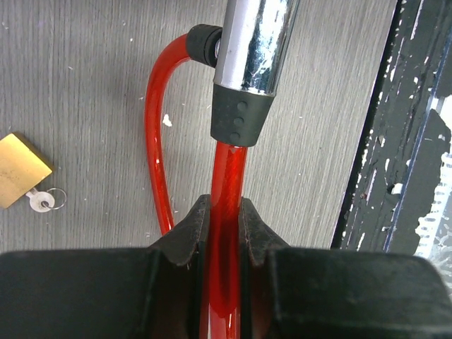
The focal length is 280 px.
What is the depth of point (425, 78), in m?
0.278
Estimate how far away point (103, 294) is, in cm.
3.1
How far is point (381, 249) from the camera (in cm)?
31.8
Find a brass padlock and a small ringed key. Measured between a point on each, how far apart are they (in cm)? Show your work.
Brass padlock: at (20, 170), depth ~ 20.5 cm
Small ringed key: at (42, 201), depth ~ 22.0 cm
Offset across the image ~ 2.6 cm
Depth offset = 22.0 - 20.5 = 1.5 cm
Straight-line distance = sqrt(offset across the image**2 + depth offset**2) = sqrt(2.6**2 + 1.5**2) = 3.0 cm
